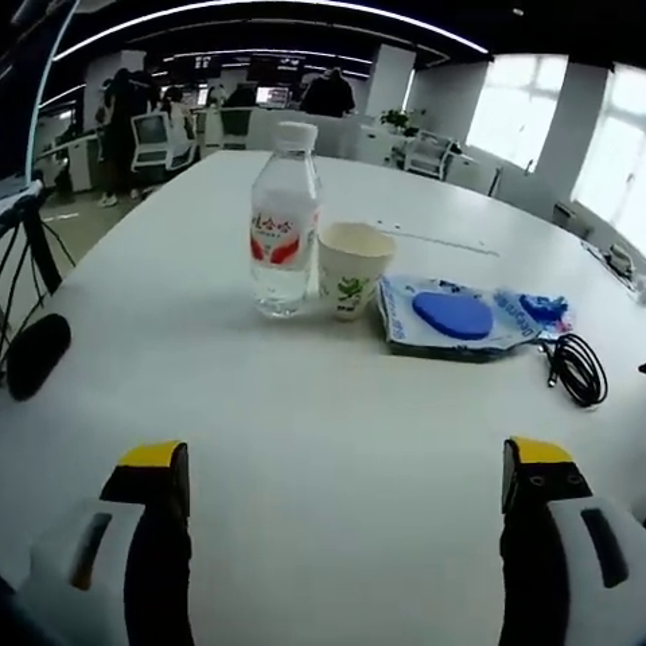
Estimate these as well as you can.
Query: Determine whether the paper cup is wider than 3.1 centimetres. Answer in JSON.
Result: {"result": true}
Query: For the thin white strip and the paper cup, whose distance to the camera is larger? Answer in JSON.
Result: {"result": "thin white strip"}
Query: how long is the paper cup actually, not in the image
Answer in centimetres. Answer in JSON.
Result: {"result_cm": 9.2}
Query: Find the real distance, not the image one, between the paper cup near column 353, row 269 and the white table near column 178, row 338. Answer in centimetres. Answer in JSON.
Result: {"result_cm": 17.0}
